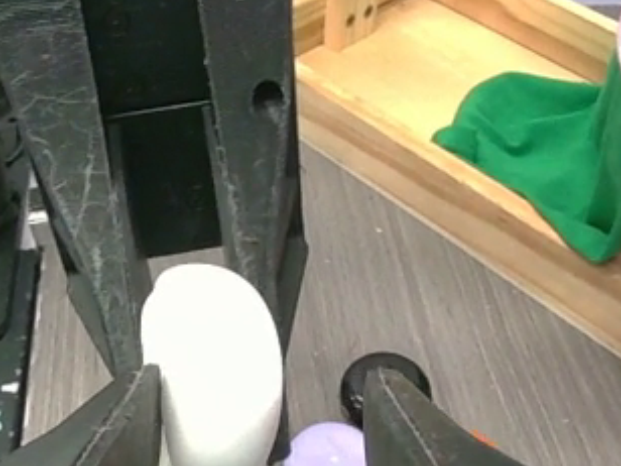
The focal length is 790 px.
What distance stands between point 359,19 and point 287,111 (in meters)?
0.499

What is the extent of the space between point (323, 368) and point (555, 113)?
0.283 metres

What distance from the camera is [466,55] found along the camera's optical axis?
666mm

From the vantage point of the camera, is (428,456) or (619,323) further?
(619,323)

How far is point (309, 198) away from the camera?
0.543 meters

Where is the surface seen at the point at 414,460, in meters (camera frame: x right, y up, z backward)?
(0.013, -0.028, -0.096)

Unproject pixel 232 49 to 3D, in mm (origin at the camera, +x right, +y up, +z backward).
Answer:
(-17, 40, -176)

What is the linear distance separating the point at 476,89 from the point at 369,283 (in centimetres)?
19.5

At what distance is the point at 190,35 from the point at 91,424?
11.1cm

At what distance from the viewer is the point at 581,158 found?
557 mm

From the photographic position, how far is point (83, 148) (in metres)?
0.173

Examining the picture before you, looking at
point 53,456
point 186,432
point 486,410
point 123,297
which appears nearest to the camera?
point 53,456

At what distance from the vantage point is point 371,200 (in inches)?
21.45

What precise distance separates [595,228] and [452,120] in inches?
6.92

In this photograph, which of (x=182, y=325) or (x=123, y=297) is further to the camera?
(x=123, y=297)

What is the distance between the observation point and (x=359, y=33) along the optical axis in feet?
2.182

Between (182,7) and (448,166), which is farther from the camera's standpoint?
(448,166)

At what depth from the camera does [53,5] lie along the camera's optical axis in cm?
16.6

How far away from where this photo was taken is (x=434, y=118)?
0.604 meters

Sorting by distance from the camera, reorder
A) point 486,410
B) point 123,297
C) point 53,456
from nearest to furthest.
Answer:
point 53,456 → point 123,297 → point 486,410

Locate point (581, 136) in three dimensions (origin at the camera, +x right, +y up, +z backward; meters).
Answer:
(0.193, 0.068, -0.580)

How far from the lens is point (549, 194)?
1.718 ft

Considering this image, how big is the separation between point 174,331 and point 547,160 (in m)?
0.464
